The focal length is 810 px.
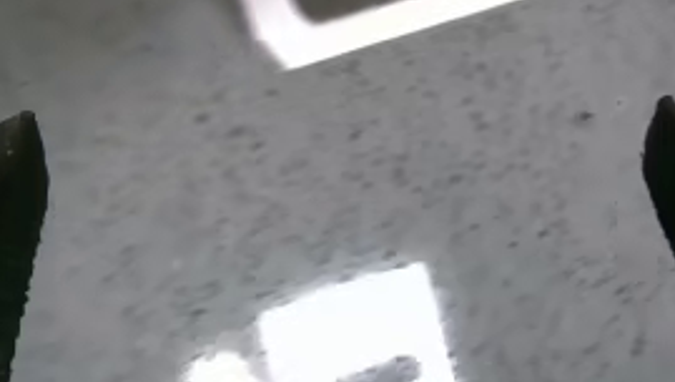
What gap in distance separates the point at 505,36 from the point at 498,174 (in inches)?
2.10

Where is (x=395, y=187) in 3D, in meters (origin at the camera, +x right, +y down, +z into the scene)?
(0.022, -0.002, 0.314)

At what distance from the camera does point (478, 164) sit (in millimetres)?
320

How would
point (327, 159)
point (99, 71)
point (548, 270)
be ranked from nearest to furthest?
point (99, 71) → point (327, 159) → point (548, 270)

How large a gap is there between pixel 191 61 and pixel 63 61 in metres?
0.045

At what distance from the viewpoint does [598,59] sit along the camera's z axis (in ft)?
1.067

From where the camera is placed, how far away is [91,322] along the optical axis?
0.971ft

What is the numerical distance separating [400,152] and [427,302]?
61mm

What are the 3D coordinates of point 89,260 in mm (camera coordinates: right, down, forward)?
(-91, 25, 293)

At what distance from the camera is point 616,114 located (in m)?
0.330

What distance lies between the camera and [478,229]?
324 mm

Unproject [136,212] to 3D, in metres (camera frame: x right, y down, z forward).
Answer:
(-0.074, 0.008, 0.294)

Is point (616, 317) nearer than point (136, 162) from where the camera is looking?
No

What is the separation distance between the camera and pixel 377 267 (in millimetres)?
317

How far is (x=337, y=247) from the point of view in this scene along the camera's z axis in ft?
1.025

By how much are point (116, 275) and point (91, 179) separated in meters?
0.037

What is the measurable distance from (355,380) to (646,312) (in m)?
0.125

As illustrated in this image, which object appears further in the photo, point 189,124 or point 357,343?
point 357,343

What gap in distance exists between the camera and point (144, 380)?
0.303 metres

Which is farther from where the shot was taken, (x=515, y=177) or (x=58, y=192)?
(x=515, y=177)

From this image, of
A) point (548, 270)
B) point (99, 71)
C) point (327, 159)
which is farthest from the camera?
point (548, 270)

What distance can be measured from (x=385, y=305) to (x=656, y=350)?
119 mm

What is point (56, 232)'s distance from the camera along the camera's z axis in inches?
11.38
